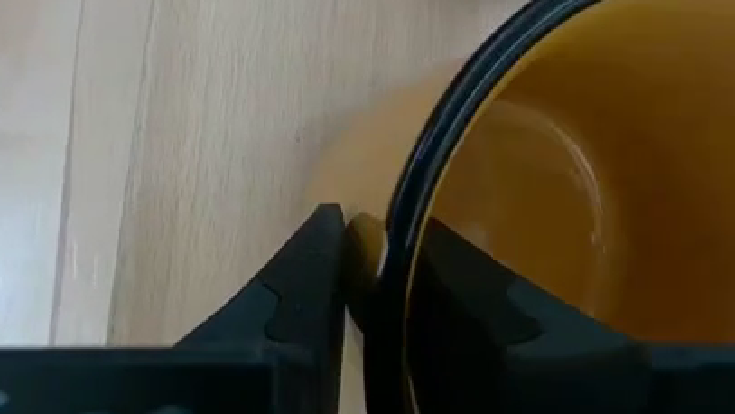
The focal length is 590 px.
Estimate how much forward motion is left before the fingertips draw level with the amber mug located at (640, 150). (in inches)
Approximately 1.7in.

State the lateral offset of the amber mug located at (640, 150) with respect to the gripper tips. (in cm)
Probably 7.6cm right.

